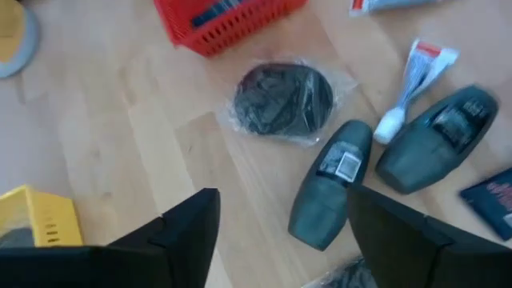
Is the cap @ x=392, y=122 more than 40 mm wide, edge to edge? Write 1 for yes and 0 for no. 0
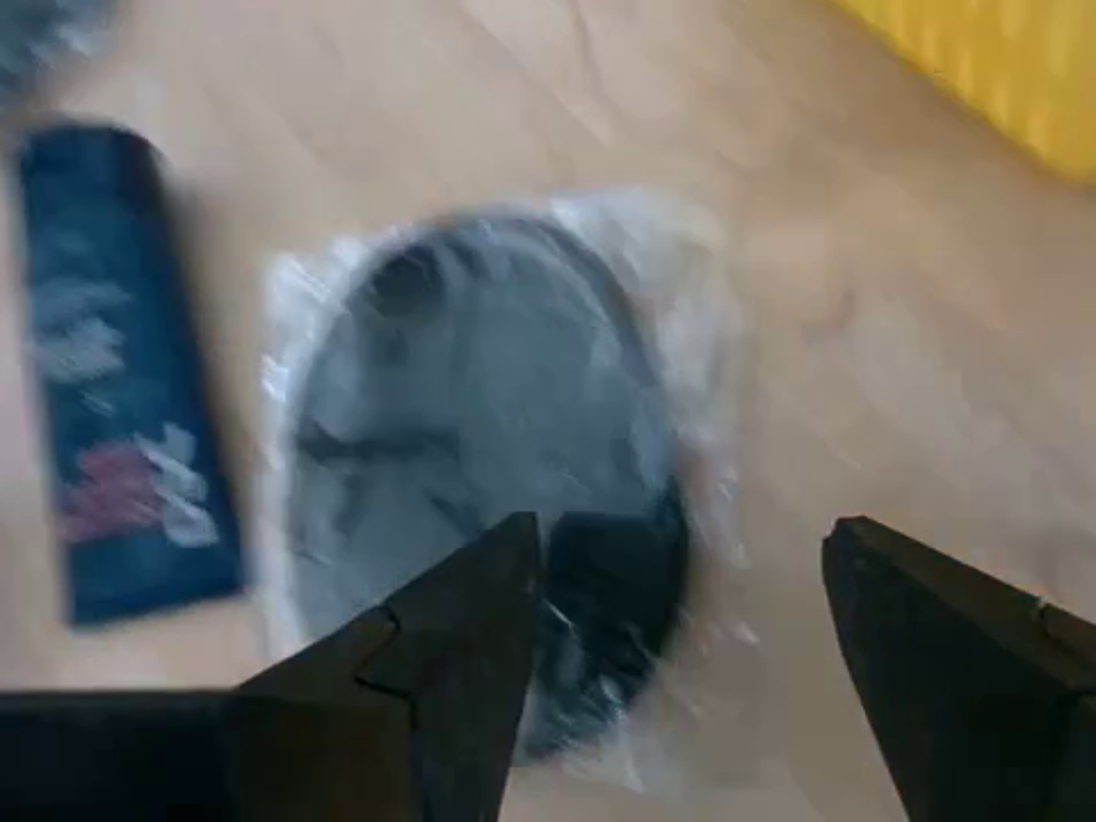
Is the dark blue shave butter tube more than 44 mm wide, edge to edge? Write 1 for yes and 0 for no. 0
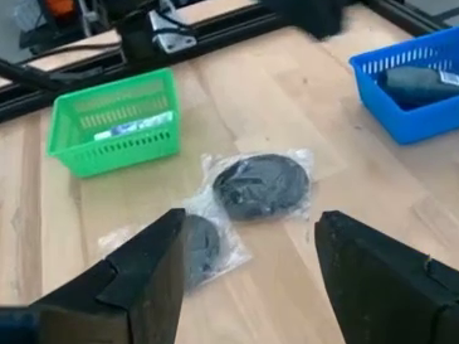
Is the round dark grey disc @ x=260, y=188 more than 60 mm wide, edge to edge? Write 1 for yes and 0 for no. 1
